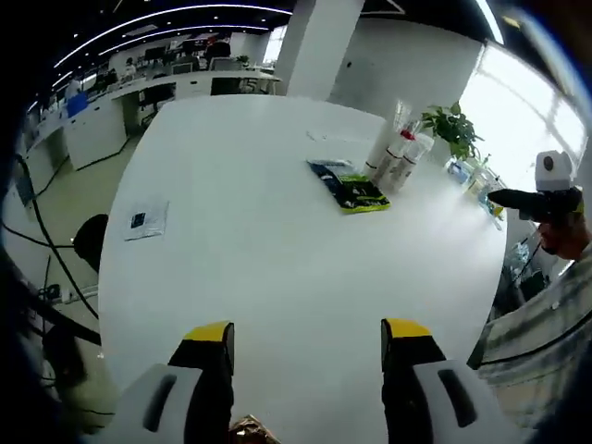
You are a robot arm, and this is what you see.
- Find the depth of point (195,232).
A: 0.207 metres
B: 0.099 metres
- A: 0.207 metres
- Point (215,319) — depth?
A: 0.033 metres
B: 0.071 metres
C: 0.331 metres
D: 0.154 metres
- D: 0.154 metres
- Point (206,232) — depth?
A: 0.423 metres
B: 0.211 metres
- B: 0.211 metres
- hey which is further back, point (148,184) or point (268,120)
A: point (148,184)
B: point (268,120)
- B: point (268,120)
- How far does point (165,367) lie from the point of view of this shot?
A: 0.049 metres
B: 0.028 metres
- A: 0.049 metres
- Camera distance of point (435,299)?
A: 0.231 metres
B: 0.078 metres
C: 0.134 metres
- A: 0.231 metres
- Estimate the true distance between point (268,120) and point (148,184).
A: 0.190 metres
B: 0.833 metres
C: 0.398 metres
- C: 0.398 metres
